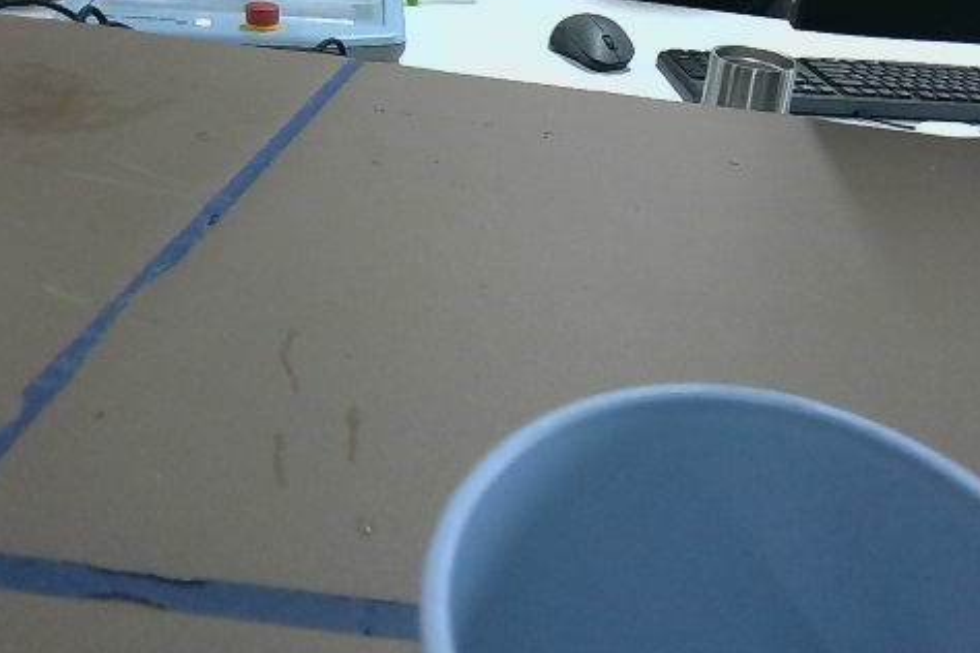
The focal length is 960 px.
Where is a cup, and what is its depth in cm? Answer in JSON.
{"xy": [745, 75], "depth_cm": 61.1}
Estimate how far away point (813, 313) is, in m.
0.378
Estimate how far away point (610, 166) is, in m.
0.486
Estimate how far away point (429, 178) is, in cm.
44.5
